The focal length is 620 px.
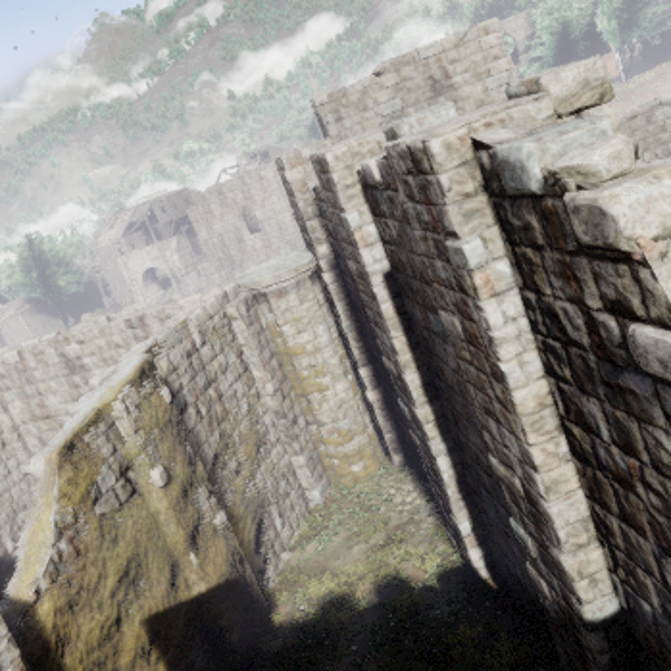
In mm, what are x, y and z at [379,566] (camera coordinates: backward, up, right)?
(-13648, -4844, 870)

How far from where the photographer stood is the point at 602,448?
6.08 m

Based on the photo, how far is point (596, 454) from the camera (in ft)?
20.5

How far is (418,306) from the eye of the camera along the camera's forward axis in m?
9.82

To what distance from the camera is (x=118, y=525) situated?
407 inches

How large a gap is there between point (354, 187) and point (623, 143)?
18.4ft

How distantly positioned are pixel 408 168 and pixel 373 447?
11725 millimetres

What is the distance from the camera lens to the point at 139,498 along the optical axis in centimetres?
1096

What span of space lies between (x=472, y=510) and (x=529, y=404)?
18.9 ft

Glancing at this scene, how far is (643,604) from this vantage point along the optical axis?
675 cm

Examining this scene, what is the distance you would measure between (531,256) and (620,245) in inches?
51.6

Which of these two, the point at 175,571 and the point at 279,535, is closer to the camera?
the point at 175,571

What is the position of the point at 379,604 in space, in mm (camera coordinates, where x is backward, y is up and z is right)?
(-12634, -5213, 799)

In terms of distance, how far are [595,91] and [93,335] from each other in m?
14.5

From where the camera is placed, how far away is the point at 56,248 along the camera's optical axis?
7535 centimetres

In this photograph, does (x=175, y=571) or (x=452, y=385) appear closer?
(x=452, y=385)

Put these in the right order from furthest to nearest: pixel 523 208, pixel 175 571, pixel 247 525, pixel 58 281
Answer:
pixel 58 281 → pixel 247 525 → pixel 175 571 → pixel 523 208

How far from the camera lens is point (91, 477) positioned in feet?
32.7

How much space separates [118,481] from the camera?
10.5m

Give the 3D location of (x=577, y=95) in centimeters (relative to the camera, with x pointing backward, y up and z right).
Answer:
(-626, 245, 242)

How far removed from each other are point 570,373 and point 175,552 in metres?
8.33

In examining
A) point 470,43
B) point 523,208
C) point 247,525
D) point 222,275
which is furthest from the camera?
point 222,275

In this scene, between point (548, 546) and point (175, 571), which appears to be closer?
point (548, 546)
